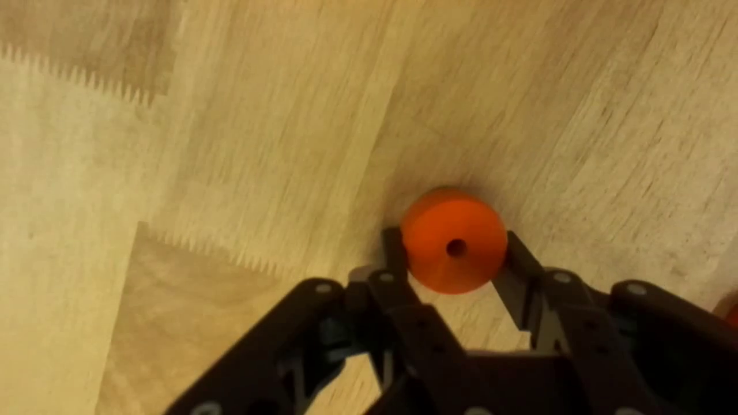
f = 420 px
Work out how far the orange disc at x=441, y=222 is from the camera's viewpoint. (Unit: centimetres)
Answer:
Around 14.9cm.
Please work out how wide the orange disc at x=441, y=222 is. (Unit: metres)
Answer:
Something like 0.036m.
